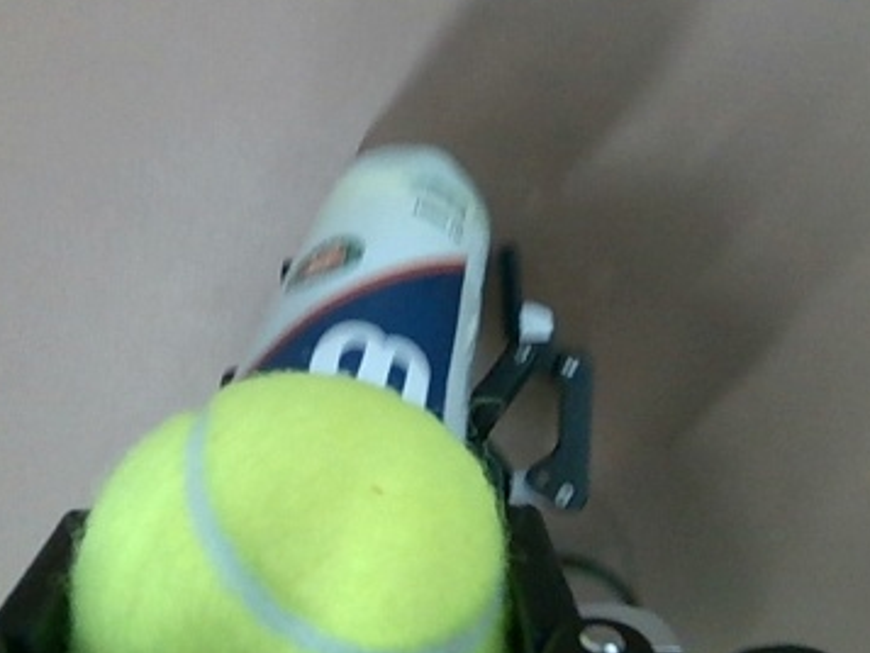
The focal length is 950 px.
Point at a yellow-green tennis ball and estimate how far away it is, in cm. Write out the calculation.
Position in the image: (291, 564)
Edge pixels: (71, 577), (503, 577)
Size in pixels = 503 - 71 = 432 px
Physical size ≈ 5.8 cm
Depth = focal length × physical size / size in pixels = 950 × 5.8 / 432 = 12.8 cm
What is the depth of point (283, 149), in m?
0.417
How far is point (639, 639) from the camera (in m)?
0.111
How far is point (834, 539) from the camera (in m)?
0.448
